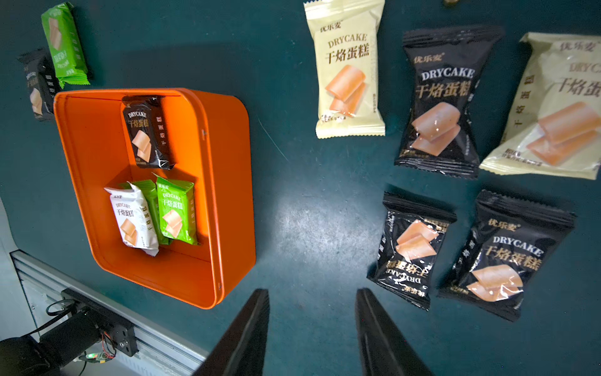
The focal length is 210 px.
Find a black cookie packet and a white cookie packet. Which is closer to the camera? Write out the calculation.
Black cookie packet: pixel (518, 230), depth ≈ 14.0 cm
White cookie packet: pixel (130, 205), depth ≈ 24.1 cm
Compare the depths: 14.0 < 24.1
Answer: black cookie packet
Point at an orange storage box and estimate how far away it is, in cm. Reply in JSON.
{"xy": [195, 273], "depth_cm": 24.9}
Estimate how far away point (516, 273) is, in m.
0.145
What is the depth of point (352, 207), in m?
0.192
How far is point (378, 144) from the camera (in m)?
0.173
